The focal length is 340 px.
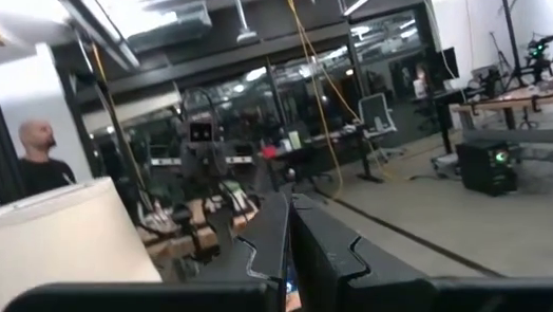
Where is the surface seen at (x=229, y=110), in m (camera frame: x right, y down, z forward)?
(-0.695, -0.670, 5.042)

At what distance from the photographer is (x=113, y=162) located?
4458mm

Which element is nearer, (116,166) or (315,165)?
(116,166)

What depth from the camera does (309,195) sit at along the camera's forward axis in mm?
5184

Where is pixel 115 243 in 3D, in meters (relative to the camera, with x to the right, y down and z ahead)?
(-0.247, 0.134, 0.515)

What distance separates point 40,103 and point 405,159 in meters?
5.103

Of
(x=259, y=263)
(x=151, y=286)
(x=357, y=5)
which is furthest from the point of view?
(x=357, y=5)

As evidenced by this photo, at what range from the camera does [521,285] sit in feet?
0.124

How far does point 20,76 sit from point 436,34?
5260 millimetres

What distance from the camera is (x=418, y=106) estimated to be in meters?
5.418

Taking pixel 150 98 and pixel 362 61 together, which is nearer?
pixel 150 98

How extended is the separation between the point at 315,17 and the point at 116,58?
298.5cm

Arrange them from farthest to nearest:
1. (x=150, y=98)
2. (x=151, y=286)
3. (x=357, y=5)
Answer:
(x=357, y=5) → (x=150, y=98) → (x=151, y=286)

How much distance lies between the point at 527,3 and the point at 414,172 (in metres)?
2.279

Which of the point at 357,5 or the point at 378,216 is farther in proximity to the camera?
the point at 357,5

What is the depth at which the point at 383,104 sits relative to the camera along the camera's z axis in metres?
5.377

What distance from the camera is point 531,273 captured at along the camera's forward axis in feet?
7.083

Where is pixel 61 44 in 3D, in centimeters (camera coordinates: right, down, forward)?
(-262.0, -135.4, 403.0)

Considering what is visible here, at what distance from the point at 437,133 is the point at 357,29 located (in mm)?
2074

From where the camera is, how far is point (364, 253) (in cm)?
7.0

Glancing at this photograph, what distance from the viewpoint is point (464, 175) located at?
372.5 centimetres

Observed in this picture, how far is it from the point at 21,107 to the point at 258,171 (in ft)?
13.242

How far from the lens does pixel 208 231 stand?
1.758m
